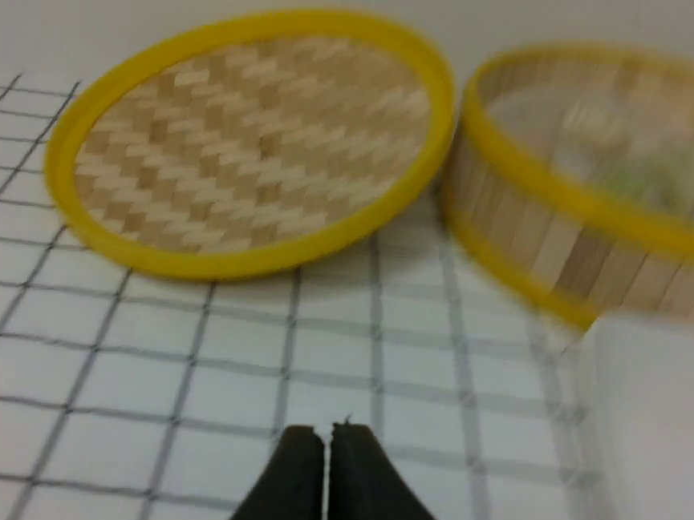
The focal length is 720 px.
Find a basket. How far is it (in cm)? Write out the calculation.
Location: (248, 147)
Edges: (52, 197), (454, 93)
Size in pixels = sqrt((454 - 52)^2 + (197 - 93)^2) = 415 px
Actual size: about 25.2 cm
Depth = focal length * actual size / size in pixels = 720 * 25.2 / 415 = 43.7 cm
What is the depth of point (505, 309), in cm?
43.4
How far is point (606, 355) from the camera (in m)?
0.389
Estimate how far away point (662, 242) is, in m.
0.388
